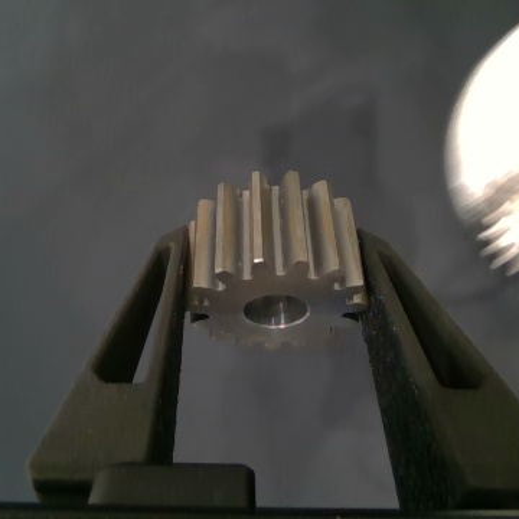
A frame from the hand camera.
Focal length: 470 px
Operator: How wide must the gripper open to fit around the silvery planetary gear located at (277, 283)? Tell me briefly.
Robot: 39 mm wide.
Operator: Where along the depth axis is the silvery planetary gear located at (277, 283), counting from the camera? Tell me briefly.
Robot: Somewhere near 106 mm.
